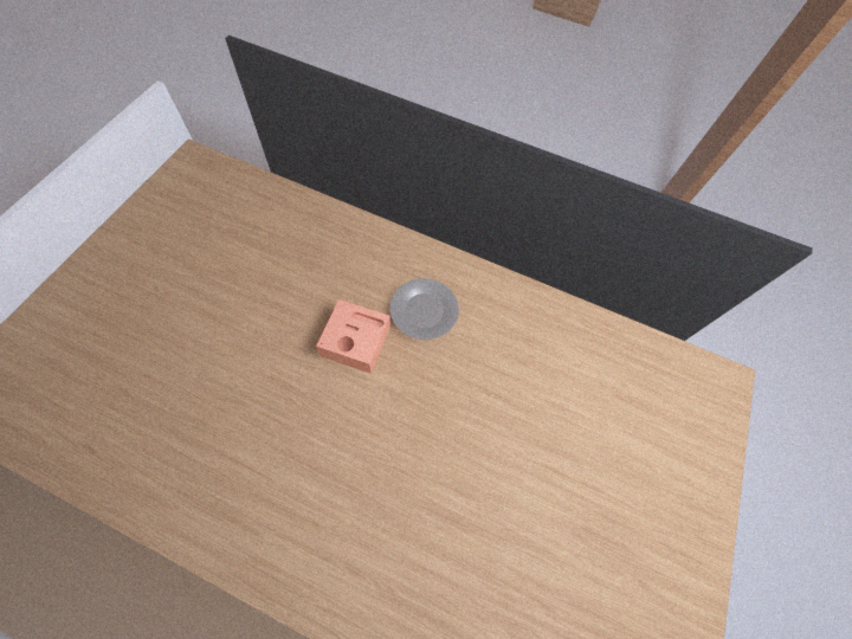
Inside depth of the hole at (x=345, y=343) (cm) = 4
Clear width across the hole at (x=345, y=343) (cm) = 4
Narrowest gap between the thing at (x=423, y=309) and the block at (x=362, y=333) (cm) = 1
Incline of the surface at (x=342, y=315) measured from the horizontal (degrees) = 0
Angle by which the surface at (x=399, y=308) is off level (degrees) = 20
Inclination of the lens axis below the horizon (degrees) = 64
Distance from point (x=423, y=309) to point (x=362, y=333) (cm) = 18
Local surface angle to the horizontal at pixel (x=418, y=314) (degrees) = 0
